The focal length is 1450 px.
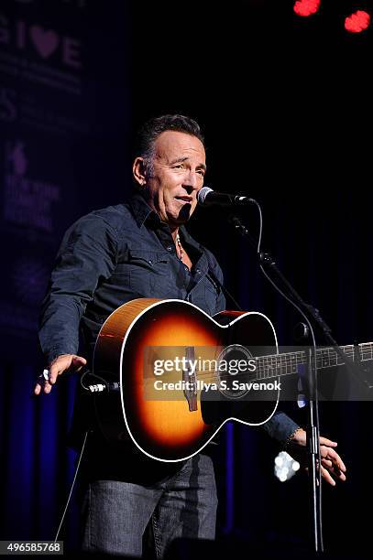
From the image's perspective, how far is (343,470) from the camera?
16.9 feet

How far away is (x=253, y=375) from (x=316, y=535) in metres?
1.18

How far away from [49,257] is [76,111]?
1.16m

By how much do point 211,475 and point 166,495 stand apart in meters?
0.30

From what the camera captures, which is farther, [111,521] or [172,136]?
[172,136]

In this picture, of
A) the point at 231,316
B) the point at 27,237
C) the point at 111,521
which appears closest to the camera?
the point at 111,521

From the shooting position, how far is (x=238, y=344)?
520 centimetres

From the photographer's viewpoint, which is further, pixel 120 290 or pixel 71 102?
pixel 71 102

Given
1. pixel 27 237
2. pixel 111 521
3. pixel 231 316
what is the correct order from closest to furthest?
1. pixel 111 521
2. pixel 231 316
3. pixel 27 237

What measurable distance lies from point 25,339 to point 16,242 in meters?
0.62

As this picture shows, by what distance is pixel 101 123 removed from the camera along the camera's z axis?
10383 millimetres

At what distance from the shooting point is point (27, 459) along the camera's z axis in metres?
11.1

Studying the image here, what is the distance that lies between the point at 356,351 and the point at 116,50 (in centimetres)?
607

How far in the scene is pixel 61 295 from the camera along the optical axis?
456cm

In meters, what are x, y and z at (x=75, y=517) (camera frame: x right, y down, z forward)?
(-0.85, 1.83, 11.15)

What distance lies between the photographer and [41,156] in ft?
31.6

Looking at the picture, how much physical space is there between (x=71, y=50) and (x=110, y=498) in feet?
20.3

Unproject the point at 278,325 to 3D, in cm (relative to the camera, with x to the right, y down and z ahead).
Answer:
(78, 39, 1236)

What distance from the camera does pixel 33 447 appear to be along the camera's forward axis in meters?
11.2

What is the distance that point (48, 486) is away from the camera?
11.1m

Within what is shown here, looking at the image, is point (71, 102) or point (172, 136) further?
point (71, 102)

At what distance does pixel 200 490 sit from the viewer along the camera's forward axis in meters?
4.93

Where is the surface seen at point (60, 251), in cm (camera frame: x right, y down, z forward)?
(-43, -10, 491)
